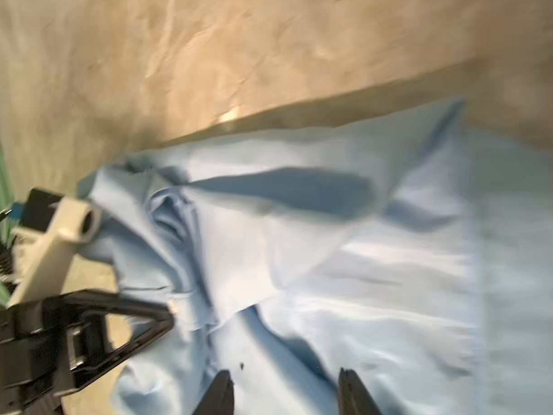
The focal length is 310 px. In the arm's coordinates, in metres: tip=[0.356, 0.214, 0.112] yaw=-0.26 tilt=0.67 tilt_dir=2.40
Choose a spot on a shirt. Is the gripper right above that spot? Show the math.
Shirt: at (379, 274)
Where the gripper would land: (375, 285)
Offset right in the image ≈ 0.001 m
Offset up in the image ≈ 0.007 m
Image right, in the arm's axes = (cos(yaw), sin(yaw)) = (cos(-0.26), sin(-0.26)) = (0.966, -0.257)
Image up, in the arm's axes = (-sin(yaw), cos(yaw)) = (0.257, 0.966)
Move = offset right × image right + offset up × image up = 0.001 × (0.966, -0.257) + 0.007 × (0.257, 0.966) = (0.003, 0.007) m
Goal = tip + move = (0.356, 0.214) + (0.003, 0.007) = (0.359, 0.221) m
Distance to move = √(0.003² + 0.007²) = 0.008 m
Lined up (within 0.02 m)? 0.008 < 0.02, so yes
